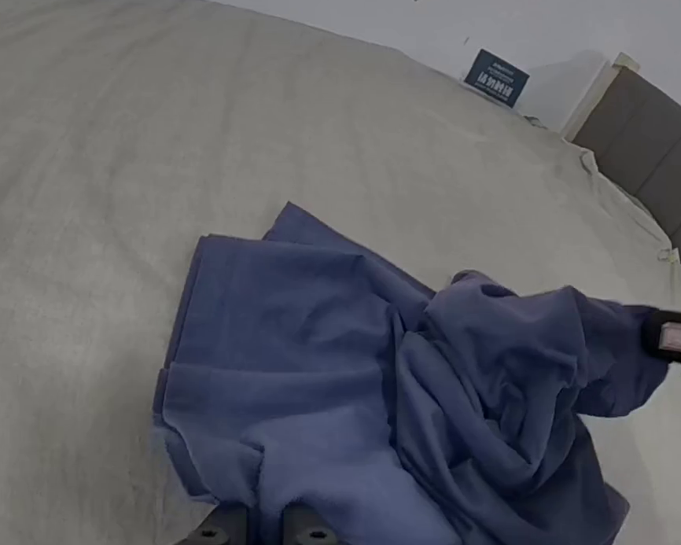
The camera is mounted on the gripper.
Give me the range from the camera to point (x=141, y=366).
21.2 cm
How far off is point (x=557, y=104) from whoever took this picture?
121.3 cm
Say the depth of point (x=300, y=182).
39.6 cm
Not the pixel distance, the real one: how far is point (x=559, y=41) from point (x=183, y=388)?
133.3 cm
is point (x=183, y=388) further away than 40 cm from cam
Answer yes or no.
no
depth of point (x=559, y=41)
107.9 cm
